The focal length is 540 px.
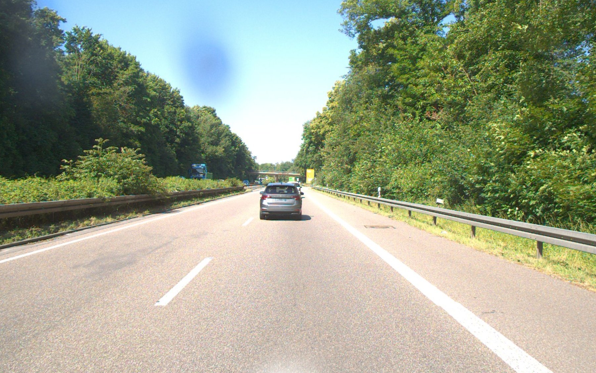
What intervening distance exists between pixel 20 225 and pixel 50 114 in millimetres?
46331

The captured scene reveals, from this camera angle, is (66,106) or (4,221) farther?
(66,106)

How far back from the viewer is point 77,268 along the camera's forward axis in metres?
9.39

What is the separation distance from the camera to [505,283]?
8347 millimetres

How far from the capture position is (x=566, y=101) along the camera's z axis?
16.5 meters

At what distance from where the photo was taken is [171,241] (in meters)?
13.6

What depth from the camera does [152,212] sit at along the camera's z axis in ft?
80.2

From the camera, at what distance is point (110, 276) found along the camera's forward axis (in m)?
8.72

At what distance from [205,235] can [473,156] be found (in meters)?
10.1

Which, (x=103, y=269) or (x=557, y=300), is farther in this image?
(x=103, y=269)

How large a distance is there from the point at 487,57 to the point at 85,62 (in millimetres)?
65470

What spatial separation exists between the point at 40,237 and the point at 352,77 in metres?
54.7

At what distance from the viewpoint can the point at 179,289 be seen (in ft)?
25.3

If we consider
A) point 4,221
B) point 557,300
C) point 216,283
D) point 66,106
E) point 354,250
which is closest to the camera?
point 557,300

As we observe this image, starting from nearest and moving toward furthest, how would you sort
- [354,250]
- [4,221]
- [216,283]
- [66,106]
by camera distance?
1. [216,283]
2. [354,250]
3. [4,221]
4. [66,106]

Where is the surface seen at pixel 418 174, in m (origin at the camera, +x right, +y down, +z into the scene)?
(6.32, -0.61, 28.09)

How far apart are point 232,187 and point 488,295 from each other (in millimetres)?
55962

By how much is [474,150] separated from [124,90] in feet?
219

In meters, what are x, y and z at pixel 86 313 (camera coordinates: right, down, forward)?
(-2.45, 1.40, 6.25)

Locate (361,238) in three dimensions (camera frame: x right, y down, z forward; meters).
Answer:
(1.75, 1.37, 14.88)

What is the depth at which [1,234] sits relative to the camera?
1307 cm

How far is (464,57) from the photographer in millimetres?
25484

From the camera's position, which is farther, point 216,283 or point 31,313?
point 216,283
